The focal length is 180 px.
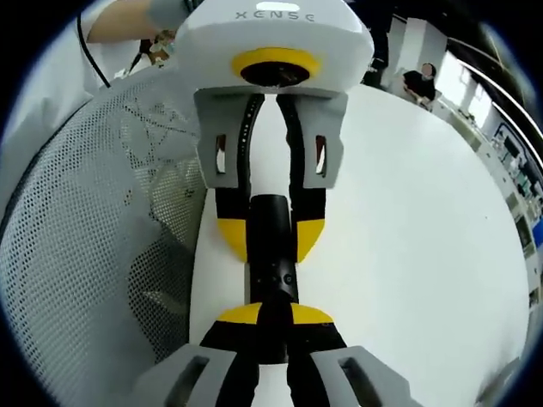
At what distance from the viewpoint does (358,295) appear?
13.2 cm

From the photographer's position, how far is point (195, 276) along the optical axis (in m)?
0.139

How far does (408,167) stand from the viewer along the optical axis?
247 millimetres

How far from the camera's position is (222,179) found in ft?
0.354

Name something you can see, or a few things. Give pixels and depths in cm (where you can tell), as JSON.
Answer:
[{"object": "remote", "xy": [274, 221], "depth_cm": 15.6}, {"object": "person", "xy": [424, 85]}]

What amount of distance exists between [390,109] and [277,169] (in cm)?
50.3

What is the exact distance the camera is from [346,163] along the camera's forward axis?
235 mm

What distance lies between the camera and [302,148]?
102 mm

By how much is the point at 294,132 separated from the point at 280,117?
23.9cm

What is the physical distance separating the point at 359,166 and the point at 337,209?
0.311ft

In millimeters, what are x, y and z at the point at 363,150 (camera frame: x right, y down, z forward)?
(150, -89, 260)

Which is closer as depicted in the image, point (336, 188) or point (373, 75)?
point (336, 188)

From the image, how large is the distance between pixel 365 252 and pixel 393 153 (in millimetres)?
223

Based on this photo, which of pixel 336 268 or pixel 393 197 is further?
pixel 393 197

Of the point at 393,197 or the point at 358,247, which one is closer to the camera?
the point at 358,247

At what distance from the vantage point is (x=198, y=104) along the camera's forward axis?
0.086 metres

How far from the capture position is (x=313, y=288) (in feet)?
0.451

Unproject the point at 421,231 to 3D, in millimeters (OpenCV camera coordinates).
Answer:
(192, 32, 171)
